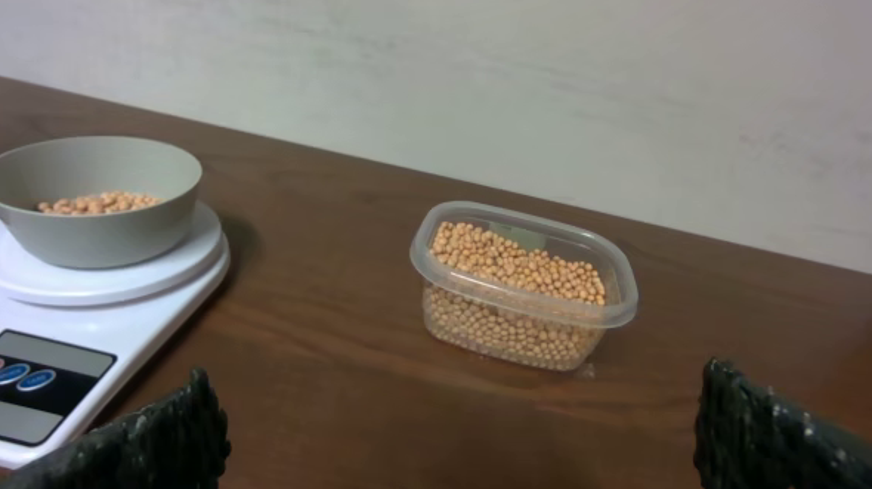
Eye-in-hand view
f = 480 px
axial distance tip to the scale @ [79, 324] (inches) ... 6.5
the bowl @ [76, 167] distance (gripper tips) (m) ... 0.379
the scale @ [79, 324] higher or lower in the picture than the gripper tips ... higher
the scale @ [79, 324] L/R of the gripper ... left
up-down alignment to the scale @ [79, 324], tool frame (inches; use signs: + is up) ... -3.4
